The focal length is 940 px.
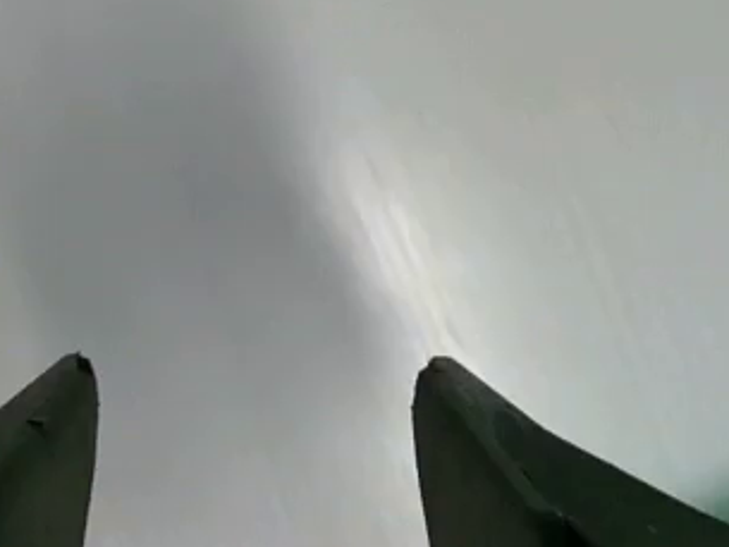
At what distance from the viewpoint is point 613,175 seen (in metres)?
0.340

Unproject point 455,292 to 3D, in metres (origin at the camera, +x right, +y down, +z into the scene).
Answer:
(0.031, 0.007, 0.339)

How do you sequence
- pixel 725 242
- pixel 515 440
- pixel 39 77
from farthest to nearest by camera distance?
1. pixel 725 242
2. pixel 39 77
3. pixel 515 440

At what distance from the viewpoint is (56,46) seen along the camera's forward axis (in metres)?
0.323

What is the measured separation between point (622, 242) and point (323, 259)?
0.106 metres

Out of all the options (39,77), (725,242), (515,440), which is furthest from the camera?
(725,242)

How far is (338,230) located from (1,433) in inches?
9.16

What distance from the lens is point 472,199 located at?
0.337m

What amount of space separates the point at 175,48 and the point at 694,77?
0.183 m

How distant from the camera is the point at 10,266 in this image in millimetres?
327

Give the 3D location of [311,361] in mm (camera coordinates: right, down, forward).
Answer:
(-19, 31, 337)

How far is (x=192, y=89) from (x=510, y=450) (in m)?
0.249

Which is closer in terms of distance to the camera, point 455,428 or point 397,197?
point 455,428

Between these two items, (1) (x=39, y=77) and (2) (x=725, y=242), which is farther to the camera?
(2) (x=725, y=242)

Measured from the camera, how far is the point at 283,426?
0.338 m

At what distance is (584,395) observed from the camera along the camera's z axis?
0.345m

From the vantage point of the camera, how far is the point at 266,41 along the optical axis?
328 millimetres

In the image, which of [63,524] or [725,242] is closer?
[63,524]

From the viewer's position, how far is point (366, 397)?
339 mm

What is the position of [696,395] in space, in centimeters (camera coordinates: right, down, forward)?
(11.7, 4.3, 34.7)

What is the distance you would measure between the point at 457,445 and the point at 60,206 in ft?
0.801

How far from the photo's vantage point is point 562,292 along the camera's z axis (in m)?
0.342

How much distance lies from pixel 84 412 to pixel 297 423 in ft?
0.674
